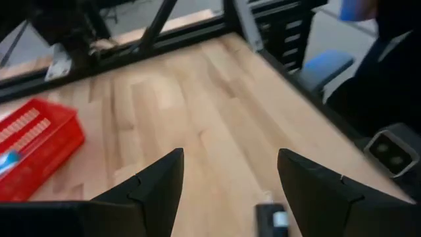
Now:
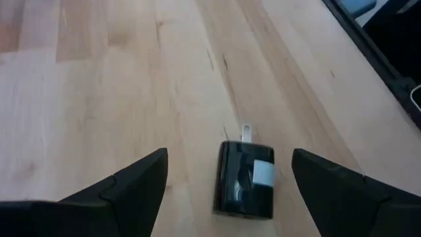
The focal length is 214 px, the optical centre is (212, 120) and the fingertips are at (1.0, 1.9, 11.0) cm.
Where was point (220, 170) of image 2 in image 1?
[259, 225]
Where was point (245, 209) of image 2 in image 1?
out of view
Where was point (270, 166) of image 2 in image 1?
[284, 214]
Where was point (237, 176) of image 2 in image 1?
[267, 225]
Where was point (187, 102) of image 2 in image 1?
[226, 180]
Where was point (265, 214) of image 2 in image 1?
out of view
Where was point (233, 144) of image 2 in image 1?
[262, 206]
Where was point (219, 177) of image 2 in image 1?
[259, 230]
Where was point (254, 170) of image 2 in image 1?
[274, 218]
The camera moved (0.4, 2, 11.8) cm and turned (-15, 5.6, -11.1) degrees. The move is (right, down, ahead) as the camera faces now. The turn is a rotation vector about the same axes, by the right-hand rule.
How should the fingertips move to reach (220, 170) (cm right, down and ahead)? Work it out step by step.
Same point in image 1: (259, 225)
Lens distortion: small
Without the rotation = (259, 225) rotated by (15, -5.6, 11.1) degrees = (221, 166)
Parallax in y = 166 - 170 = -4 px, too small to triangulate
Depth ≈ 11.6 cm
Right of the camera = (x - centre x) * depth / focal length = (220 - 212) * 11.6 / 214 = 0.4 cm
Down from the camera = (y - centre y) * depth / focal length = (170 - 120) * 11.6 / 214 = 2.7 cm
From the fingertips = (right, down, depth) - fingertips = (0.4, 2.7, 11.6) - (1.0, 1.9, 11.0) = (-0.6, 0.8, 0.6) cm
Between the fingers? maybe
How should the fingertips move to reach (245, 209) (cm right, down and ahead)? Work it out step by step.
Same point in image 1: out of view, so can't triangulate
Depth ≈ 10.6 cm
Right of the camera = (x - centre x) * depth / focal length = (245 - 212) * 10.6 / 214 = 1.6 cm
Down from the camera = (y - centre y) * depth / focal length = (209 - 120) * 10.6 / 214 = 4.4 cm
From the fingertips = (right, down, depth) - fingertips = (1.6, 4.4, 10.6) - (1.0, 1.9, 11.0) = (0.6, 2.5, -0.4) cm
Between the fingers? no
